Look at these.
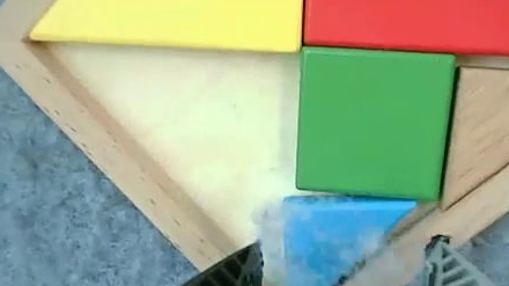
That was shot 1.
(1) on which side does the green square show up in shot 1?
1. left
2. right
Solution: 2
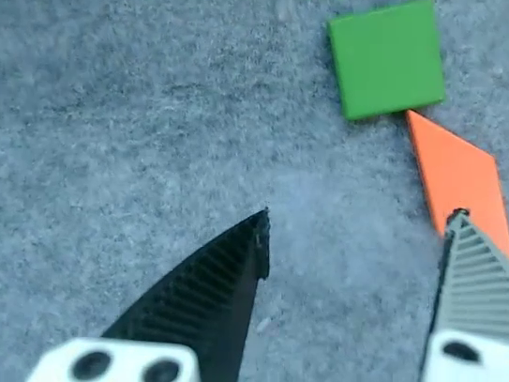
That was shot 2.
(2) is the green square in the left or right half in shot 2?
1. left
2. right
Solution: 2
